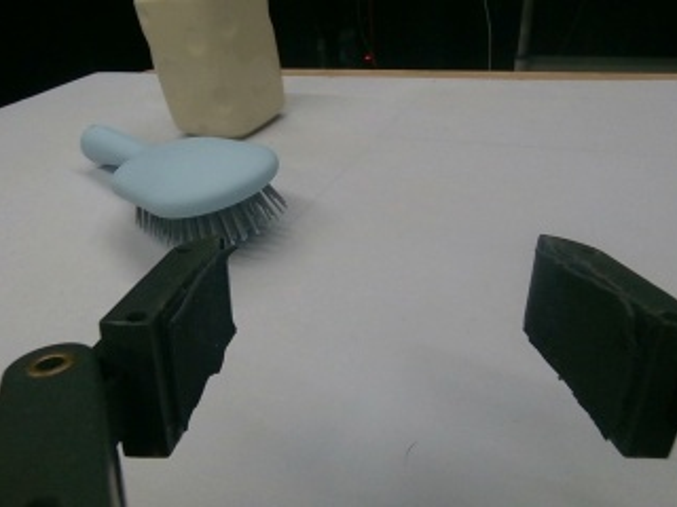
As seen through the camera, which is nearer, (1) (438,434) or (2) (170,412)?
(2) (170,412)

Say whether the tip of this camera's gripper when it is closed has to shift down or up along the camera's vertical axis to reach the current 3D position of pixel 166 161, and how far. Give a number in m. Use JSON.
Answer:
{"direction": "up", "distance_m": 0.055}

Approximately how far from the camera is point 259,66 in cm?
36.1

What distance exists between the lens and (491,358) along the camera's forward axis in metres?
0.17

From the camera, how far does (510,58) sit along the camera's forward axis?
1.53 meters

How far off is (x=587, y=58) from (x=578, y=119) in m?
1.41

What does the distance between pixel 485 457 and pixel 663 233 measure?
14.8 cm

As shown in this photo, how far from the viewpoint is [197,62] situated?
1.099 ft

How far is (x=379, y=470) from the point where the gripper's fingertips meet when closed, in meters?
0.06

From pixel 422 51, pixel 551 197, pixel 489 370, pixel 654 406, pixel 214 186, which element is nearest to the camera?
pixel 654 406

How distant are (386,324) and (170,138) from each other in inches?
11.82

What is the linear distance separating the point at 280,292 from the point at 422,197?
0.10 meters

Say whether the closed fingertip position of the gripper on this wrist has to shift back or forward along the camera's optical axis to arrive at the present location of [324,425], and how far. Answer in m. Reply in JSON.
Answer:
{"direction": "forward", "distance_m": 0.040}

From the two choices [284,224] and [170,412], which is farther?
[284,224]

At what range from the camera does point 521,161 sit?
0.29 metres

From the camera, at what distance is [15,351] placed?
201mm

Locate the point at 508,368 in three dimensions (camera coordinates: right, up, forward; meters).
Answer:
(0.060, -0.041, 0.161)

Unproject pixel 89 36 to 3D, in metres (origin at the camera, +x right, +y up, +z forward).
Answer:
(-0.589, 0.514, 1.086)

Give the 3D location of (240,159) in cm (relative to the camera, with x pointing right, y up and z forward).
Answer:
(-4.8, 4.6, 22.7)

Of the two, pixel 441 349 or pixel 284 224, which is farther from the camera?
pixel 284 224

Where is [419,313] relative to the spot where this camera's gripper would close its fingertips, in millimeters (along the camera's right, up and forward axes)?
(24, -18, 77)

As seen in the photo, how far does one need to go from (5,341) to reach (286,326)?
13.0 cm

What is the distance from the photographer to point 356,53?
1825mm

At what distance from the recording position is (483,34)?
152.2cm

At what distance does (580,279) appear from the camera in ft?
0.27

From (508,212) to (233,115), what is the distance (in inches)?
8.82

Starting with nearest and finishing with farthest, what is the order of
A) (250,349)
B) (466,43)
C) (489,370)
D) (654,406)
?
1. (654,406)
2. (489,370)
3. (250,349)
4. (466,43)
